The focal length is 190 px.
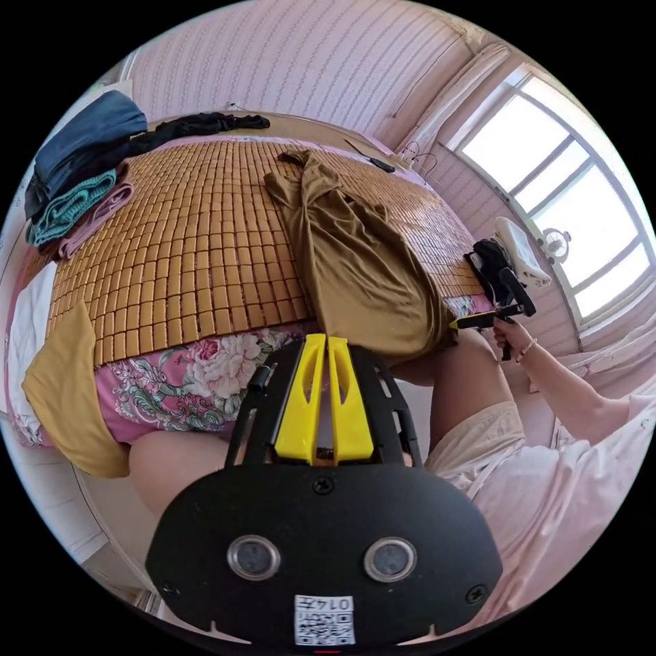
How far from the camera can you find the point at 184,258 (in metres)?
0.23

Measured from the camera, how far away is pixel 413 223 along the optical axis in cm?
57.6

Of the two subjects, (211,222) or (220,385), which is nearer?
(220,385)

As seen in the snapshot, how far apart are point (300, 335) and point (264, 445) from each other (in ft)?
0.72

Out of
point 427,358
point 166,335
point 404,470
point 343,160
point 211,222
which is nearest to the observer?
point 404,470

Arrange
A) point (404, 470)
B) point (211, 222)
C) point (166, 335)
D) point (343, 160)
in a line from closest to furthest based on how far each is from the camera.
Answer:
point (404, 470), point (166, 335), point (211, 222), point (343, 160)

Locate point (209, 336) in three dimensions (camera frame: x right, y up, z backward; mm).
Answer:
(-156, -3, -220)

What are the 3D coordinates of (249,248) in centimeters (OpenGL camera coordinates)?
(-13.3, 14.2, -28.5)

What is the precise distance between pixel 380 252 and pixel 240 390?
0.39 metres

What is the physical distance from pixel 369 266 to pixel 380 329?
13.8 centimetres

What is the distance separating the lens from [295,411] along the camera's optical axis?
0.239 feet

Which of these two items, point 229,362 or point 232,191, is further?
point 232,191

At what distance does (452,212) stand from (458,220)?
2.52 inches

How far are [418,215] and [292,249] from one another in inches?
24.07

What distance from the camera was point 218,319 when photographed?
0.23 metres

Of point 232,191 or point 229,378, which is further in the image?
point 232,191

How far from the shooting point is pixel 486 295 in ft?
2.04

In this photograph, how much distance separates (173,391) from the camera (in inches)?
7.21

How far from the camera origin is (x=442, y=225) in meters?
0.71

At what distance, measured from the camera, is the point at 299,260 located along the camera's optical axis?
0.31 metres

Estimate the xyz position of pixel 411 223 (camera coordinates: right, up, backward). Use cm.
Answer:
(27.8, 37.9, -56.4)

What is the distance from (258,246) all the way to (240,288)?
90 millimetres

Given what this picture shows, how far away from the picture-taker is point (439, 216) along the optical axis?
750mm
